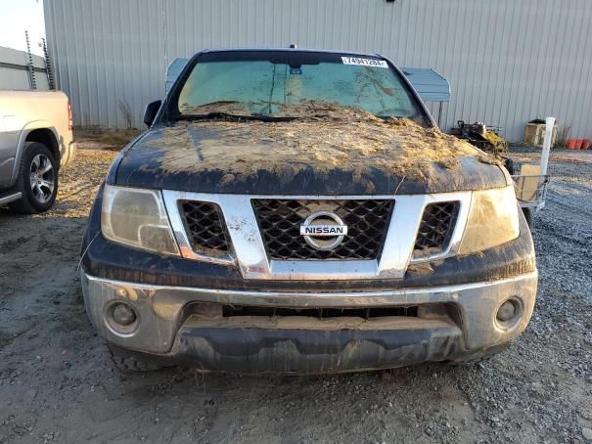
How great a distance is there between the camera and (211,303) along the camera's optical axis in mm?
1866

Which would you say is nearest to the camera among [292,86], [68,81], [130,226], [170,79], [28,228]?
[130,226]

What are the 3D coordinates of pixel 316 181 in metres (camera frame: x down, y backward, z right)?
(-0.16, -1.89, 0.08)

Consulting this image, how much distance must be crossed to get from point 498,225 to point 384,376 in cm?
98

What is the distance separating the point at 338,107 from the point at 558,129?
16.7m

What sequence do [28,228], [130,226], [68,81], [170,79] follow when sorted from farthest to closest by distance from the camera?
[68,81] → [170,79] → [28,228] → [130,226]

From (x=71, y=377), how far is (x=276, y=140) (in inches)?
63.3

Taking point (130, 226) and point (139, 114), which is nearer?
point (130, 226)

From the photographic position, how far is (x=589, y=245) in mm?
4882

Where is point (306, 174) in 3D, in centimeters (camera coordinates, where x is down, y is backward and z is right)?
(-19, -192, 4)

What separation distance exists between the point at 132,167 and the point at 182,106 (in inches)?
55.5

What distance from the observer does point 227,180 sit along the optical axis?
189cm

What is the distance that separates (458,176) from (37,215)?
5.02 meters

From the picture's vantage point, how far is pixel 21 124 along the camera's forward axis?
4.99 meters

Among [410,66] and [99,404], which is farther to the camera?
[410,66]

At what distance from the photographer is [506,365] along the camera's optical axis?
8.68 ft

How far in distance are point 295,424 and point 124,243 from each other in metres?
1.10

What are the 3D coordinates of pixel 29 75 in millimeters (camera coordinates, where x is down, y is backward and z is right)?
(-3949, -13014, -7183)

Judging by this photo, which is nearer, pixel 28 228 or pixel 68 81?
pixel 28 228

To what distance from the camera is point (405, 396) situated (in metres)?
2.37

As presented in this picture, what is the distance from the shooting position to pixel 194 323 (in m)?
1.89

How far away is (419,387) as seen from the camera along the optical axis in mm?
2431

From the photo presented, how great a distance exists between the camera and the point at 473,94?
16.4m
